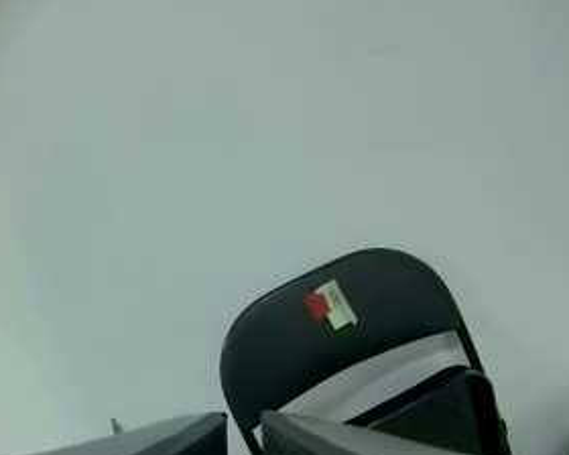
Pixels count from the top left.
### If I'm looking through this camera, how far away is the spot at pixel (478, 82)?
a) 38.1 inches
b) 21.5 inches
b) 21.5 inches

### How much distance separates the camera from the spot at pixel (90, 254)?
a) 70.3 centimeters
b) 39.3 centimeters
a) 70.3 centimeters

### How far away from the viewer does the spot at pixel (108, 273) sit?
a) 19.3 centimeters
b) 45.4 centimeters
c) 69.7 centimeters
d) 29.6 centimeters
c) 69.7 centimeters

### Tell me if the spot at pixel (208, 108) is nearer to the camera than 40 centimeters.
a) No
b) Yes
a) No

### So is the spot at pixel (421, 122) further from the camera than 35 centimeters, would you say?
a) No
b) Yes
b) Yes

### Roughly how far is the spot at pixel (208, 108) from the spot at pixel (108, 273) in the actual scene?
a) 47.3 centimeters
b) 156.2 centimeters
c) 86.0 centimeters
a) 47.3 centimeters

